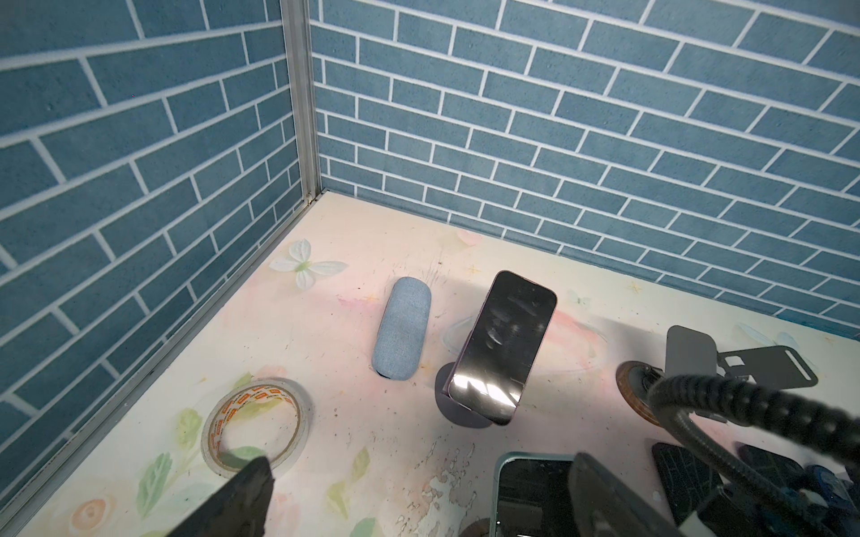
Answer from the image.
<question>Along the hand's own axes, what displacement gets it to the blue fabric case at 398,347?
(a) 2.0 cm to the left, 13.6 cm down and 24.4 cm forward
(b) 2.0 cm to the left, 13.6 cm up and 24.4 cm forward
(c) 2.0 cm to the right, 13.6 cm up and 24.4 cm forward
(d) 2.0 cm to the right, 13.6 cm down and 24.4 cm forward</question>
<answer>a</answer>
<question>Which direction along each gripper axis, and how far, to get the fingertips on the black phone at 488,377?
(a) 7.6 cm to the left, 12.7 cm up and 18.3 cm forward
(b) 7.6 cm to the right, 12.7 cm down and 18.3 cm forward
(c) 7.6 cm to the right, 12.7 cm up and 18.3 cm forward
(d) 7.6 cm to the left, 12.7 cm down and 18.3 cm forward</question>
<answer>b</answer>
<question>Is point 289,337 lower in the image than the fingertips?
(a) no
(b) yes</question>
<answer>a</answer>
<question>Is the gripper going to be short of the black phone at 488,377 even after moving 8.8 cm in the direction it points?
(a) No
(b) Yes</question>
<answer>b</answer>
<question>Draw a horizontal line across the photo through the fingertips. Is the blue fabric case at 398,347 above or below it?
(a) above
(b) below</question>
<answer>a</answer>
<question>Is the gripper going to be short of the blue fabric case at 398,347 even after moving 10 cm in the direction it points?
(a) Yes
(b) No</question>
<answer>a</answer>
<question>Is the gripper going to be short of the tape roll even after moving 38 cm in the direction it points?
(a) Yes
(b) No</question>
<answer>b</answer>
